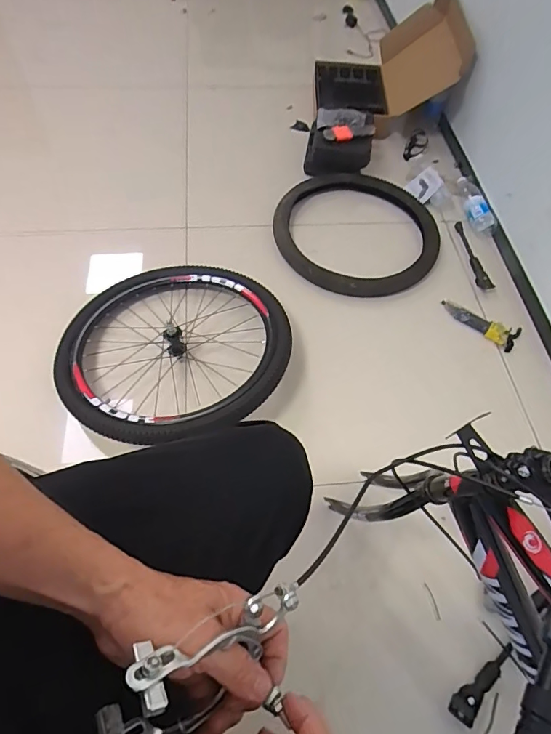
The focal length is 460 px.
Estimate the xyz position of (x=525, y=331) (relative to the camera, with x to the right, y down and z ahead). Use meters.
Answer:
(0.634, -0.089, 1.159)

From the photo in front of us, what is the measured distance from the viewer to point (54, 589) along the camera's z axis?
11.61 inches

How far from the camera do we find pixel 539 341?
1.161 meters

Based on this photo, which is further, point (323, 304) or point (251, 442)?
point (323, 304)

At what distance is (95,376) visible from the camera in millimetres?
1031

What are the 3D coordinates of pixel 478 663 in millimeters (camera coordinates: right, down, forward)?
(348, 509, 783)

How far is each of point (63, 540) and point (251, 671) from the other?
6.03 inches

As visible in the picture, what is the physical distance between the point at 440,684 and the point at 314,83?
174.2 cm

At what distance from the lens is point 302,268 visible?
124.6 cm

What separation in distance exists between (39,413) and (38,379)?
0.403 feet

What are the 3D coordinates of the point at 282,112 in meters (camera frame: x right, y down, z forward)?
(0.024, -0.903, 1.619)

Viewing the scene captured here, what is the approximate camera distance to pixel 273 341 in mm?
1032

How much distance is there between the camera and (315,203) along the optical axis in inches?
53.43

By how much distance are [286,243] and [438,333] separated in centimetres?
47.8

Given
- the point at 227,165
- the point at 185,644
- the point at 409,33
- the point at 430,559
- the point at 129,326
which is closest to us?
the point at 185,644

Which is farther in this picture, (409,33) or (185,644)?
(409,33)

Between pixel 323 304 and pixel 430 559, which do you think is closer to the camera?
pixel 430 559

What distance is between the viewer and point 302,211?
52.91 inches

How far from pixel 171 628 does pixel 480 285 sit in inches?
46.82

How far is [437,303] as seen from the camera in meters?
1.194

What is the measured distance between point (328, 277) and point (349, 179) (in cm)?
35.8

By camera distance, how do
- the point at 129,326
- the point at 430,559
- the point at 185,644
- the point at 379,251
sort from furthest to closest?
1. the point at 379,251
2. the point at 129,326
3. the point at 430,559
4. the point at 185,644

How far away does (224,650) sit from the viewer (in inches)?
11.47
